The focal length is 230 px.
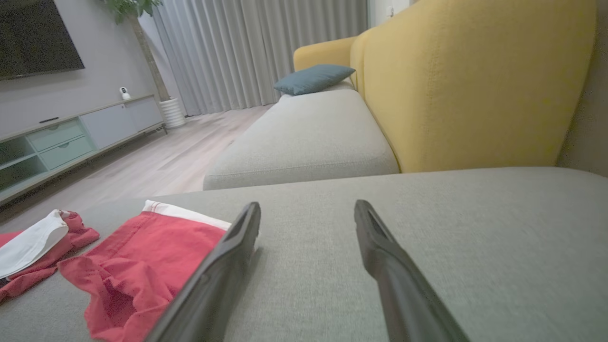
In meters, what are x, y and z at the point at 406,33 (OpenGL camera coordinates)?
(0.233, 0.359, -0.526)

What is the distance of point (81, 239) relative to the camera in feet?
1.187

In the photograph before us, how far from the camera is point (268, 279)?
249 mm

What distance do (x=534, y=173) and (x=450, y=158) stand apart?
0.147 metres

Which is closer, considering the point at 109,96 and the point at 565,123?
the point at 565,123

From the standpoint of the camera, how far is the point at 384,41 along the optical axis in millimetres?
786

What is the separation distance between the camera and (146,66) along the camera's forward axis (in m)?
3.077

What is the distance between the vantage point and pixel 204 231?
0.256m

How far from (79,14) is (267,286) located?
358.8 centimetres

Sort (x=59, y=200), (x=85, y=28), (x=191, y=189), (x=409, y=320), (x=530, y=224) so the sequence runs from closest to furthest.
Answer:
(x=409, y=320) → (x=530, y=224) → (x=191, y=189) → (x=59, y=200) → (x=85, y=28)

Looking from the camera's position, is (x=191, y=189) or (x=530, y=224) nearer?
(x=530, y=224)

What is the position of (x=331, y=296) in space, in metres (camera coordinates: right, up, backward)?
(0.025, -0.100, -0.220)

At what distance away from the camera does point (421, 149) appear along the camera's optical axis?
1.712 ft

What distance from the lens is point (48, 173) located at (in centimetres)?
170.8

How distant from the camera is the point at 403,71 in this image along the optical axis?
55.3cm

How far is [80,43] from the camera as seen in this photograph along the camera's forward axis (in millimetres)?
2266

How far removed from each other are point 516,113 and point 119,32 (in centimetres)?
390.8

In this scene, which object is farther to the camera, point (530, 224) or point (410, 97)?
point (410, 97)

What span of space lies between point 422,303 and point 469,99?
1.658 ft

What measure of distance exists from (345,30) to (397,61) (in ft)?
10.276

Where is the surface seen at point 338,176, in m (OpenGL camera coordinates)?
(0.086, 0.034, -0.599)

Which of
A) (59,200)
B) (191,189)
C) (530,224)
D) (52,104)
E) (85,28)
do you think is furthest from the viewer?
(85,28)

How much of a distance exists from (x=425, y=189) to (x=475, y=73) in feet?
0.814
